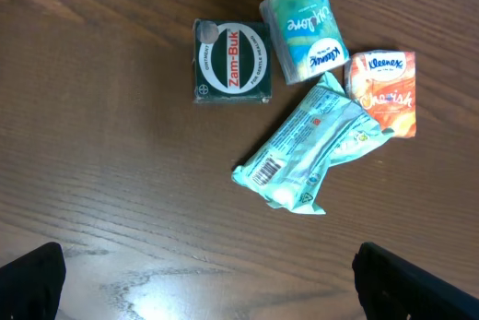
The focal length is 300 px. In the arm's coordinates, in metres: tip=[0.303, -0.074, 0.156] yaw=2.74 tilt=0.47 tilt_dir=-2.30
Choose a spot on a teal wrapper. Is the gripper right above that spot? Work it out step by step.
Teal wrapper: pixel (329, 134)
Where the gripper would land: (175, 191)
Offset right in the picture ≈ 0.121 m
Offset up in the picture ≈ 0.050 m
Picture right, in the arm's axes = (cos(yaw), sin(yaw)) = (cos(2.74), sin(2.74)) = (-0.920, 0.391)
Picture up, in the arm's axes = (-sin(yaw), cos(yaw)) = (-0.391, -0.920)
Move = offset right × picture right + offset up × picture up = 0.121 × (-0.920, 0.391) + 0.050 × (-0.391, -0.920) = (-0.131, 0.001) m
New position = tip + move = (0.303, -0.074) + (-0.131, 0.001) = (0.172, -0.073) m
Distance to move = √((-0.131)² + 0.001²) = 0.131 m
Lined up (within 0.02 m)? 0.131 ≥ 0.02, so no
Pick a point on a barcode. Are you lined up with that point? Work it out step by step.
Barcode: pixel (272, 167)
Where the gripper would land: (175, 191)
Offset right in the picture ≈ 0.077 m
Offset up in the picture ≈ 0.023 m
Picture right, in the arm's axes = (cos(yaw), sin(yaw)) = (cos(2.74), sin(2.74)) = (-0.920, 0.391)
Picture up, in the arm's axes = (-sin(yaw), cos(yaw)) = (-0.391, -0.920)
Move = offset right × picture right + offset up × picture up = 0.077 × (-0.920, 0.391) + 0.023 × (-0.391, -0.920) = (-0.080, 0.009) m
New position = tip + move = (0.303, -0.074) + (-0.080, 0.009) = (0.223, -0.065) m
Distance to move = √((-0.080)² + 0.009²) = 0.081 m
Lined up (within 0.02 m)? 0.081 ≥ 0.02, so no
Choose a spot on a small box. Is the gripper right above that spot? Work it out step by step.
Small box: pixel (233, 42)
Where the gripper would land: (175, 191)
Offset right in the picture ≈ 0.043 m
Offset up in the picture ≈ 0.121 m
Picture right, in the arm's axes = (cos(yaw), sin(yaw)) = (cos(2.74), sin(2.74)) = (-0.920, 0.391)
Picture up, in the arm's axes = (-sin(yaw), cos(yaw)) = (-0.391, -0.920)
Move = offset right × picture right + offset up × picture up = 0.043 × (-0.920, 0.391) + 0.121 × (-0.391, -0.920) = (-0.087, -0.095) m
New position = tip + move = (0.303, -0.074) + (-0.087, -0.095) = (0.216, -0.169) m
Distance to move = √((-0.087)² + (-0.095)²) = 0.129 m
Lined up (within 0.02 m)? 0.129 ≥ 0.02, so no
